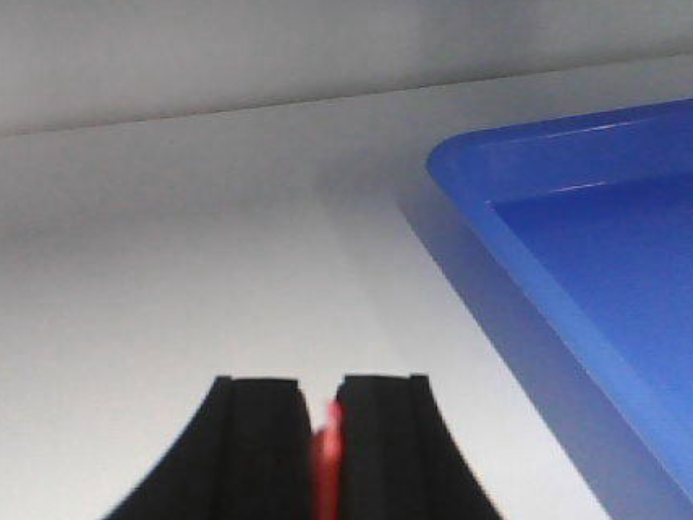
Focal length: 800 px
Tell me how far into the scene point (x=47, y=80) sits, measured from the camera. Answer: Maybe 18.8 inches.
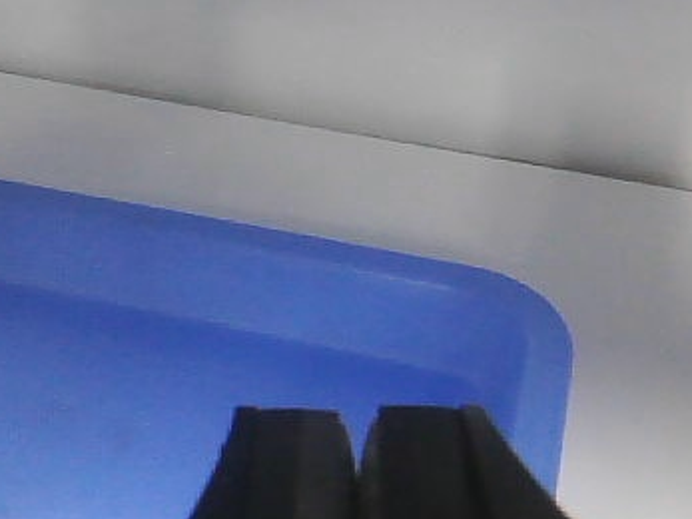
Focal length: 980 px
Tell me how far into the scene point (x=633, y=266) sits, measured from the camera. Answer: Maybe 15.9 inches.
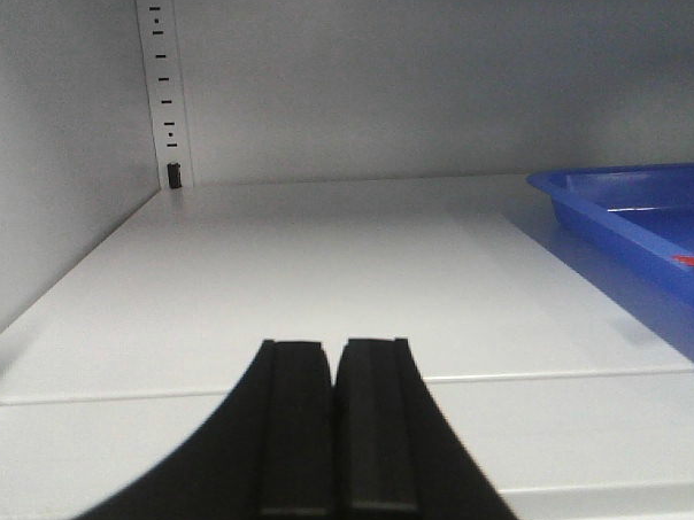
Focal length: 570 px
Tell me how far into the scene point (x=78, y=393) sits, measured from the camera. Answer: Maybe 8.5 inches.
